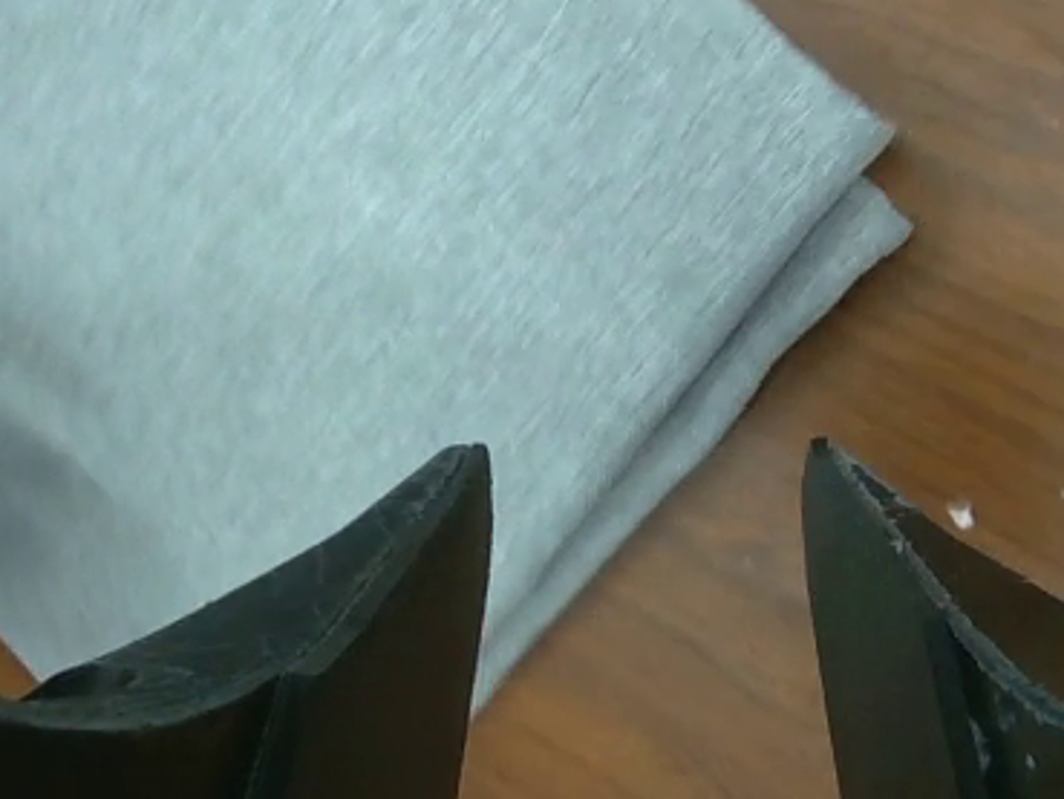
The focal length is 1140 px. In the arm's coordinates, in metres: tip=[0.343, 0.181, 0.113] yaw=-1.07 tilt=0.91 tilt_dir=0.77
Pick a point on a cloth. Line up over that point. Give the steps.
Cloth: pixel (289, 139)
Where the gripper would land: (799, 410)
Error right in the picture: about -0.126 m
Error up in the picture: about 0.064 m
Picture right, in the arm's axes = (cos(yaw), sin(yaw)) = (cos(-1.07), sin(-1.07)) = (0.480, -0.877)
Picture up, in the arm's axes = (-sin(yaw), cos(yaw)) = (0.877, 0.480)
Move = error right * picture right + error up * picture up = -0.126 * (0.480, -0.877) + 0.064 * (0.877, 0.480) = (-0.004, 0.141) m
Target = tip + move = (0.343, 0.181) + (-0.004, 0.141) = (0.339, 0.322) m
Distance to move = sqrt((-0.004)^2 + 0.141^2) = 0.141 m
Lined up before moving (within 0.02 m)? 0.141 >= 0.02, so no
